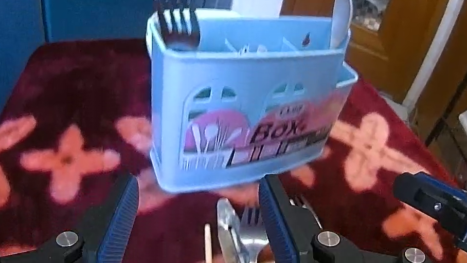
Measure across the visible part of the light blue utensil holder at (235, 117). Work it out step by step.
True span ≈ 15.3 cm
Edge pixels: (250, 18), (256, 180)
Span in the image = sqrt((256 - 250)^2 + (180 - 18)^2) = 162 px
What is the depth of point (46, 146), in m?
0.284
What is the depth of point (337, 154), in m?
0.323
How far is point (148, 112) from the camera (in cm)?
35.1
